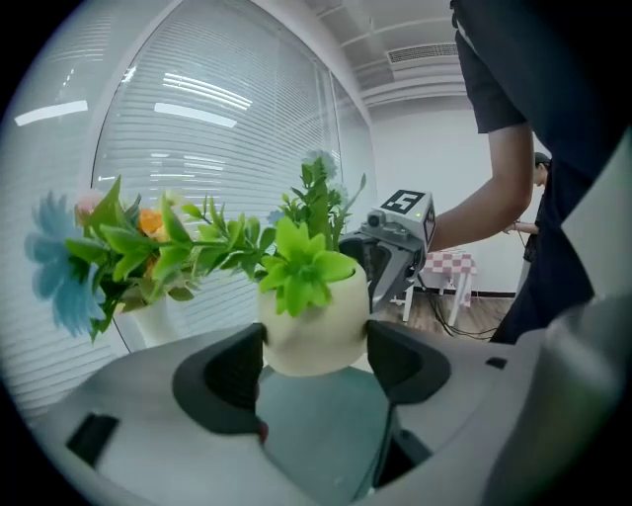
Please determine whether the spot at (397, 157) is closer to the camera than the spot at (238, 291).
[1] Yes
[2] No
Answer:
2
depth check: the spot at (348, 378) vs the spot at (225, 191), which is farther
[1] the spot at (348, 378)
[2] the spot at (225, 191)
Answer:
2
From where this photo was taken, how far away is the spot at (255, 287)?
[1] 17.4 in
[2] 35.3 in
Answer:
1
